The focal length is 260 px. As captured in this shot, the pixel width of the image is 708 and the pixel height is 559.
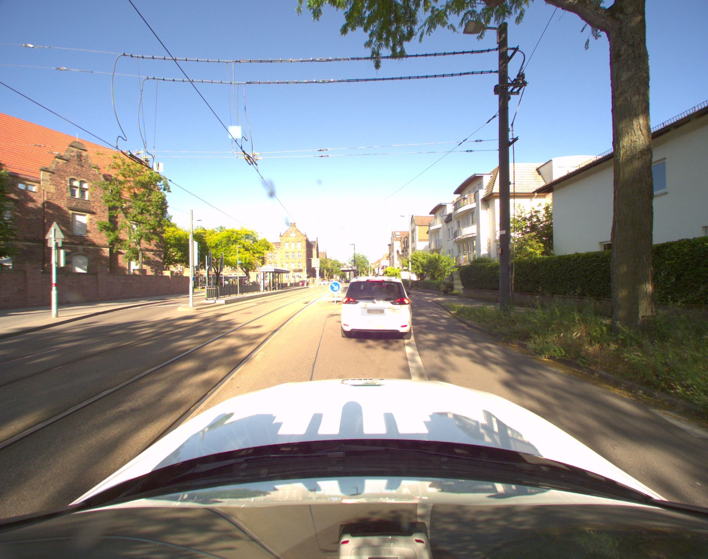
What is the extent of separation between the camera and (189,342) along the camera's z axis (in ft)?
22.2

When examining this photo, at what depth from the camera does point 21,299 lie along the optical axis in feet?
48.8

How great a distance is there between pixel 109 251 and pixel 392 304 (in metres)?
42.2

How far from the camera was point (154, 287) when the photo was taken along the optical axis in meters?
27.0

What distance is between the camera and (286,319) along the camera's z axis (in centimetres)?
1052

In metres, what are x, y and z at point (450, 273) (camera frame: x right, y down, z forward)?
(9.86, -0.51, 28.48)

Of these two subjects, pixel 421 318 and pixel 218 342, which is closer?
pixel 218 342

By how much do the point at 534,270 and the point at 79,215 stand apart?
45.0 metres

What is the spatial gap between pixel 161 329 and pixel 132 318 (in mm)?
4159

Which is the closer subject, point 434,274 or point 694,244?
point 694,244

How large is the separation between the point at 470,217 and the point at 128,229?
124ft

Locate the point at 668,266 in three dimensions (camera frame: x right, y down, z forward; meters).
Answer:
(7.80, -0.29, 6.68)

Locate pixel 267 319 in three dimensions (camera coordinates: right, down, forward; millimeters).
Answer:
(-3671, 1641, 10629)

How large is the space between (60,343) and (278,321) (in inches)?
222

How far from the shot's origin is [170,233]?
55.0m

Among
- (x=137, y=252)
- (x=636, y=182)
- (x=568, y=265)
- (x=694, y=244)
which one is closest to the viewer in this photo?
(x=636, y=182)

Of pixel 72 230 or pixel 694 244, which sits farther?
pixel 72 230

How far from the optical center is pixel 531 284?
11.8 m

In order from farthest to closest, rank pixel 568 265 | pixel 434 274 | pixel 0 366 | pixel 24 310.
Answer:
pixel 434 274 → pixel 24 310 → pixel 568 265 → pixel 0 366

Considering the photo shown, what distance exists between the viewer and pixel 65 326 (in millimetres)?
9872

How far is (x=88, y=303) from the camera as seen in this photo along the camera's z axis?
1838 cm

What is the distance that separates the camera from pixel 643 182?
14.5 feet

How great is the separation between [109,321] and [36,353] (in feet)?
16.9
